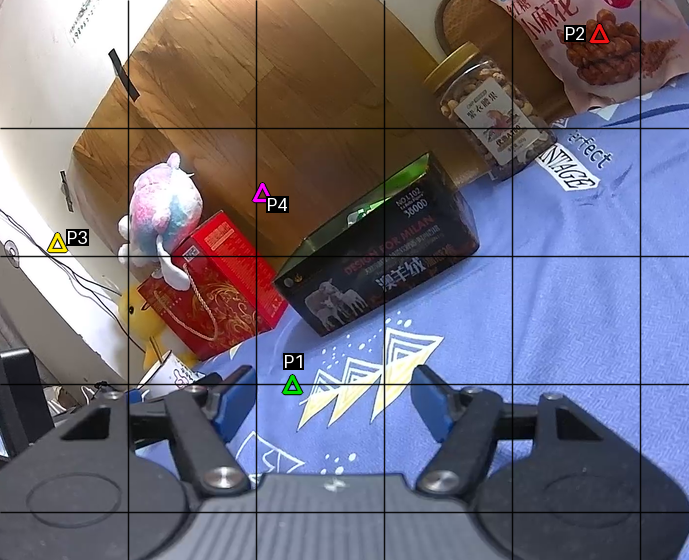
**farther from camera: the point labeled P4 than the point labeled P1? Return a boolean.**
true

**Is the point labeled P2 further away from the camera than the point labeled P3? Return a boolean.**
false

